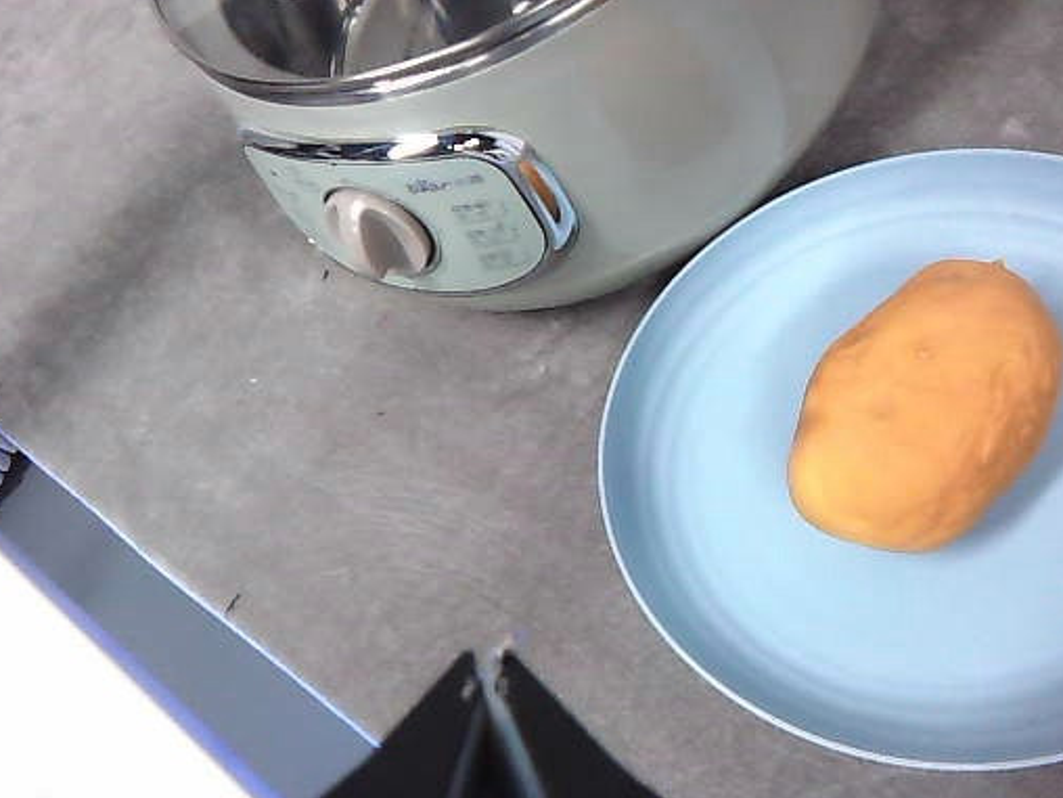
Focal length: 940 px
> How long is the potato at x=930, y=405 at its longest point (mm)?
~89 millimetres
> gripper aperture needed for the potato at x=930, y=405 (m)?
~0.062 metres
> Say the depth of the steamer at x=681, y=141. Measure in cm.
~29.9 centimetres
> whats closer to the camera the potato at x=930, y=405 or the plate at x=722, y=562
the potato
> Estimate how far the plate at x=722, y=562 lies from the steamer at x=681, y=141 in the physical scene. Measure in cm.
~13.6 centimetres
